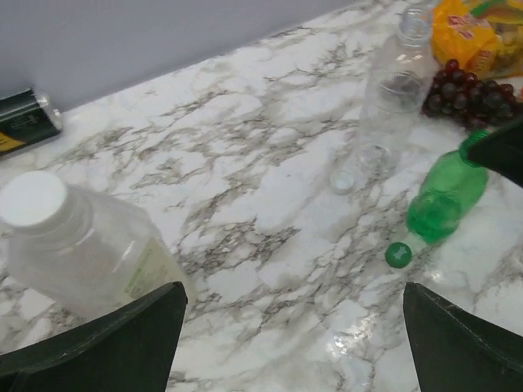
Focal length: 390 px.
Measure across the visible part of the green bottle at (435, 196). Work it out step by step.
Actual span ≈ 5.5 cm
Endpoints: (421, 186), (463, 217)
Apparent span = √((463 − 421)² + (217 − 186)²) = 52 px
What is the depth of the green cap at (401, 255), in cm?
44.8
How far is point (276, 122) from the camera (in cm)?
54.8
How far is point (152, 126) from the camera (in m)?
0.535
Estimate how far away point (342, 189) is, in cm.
49.1
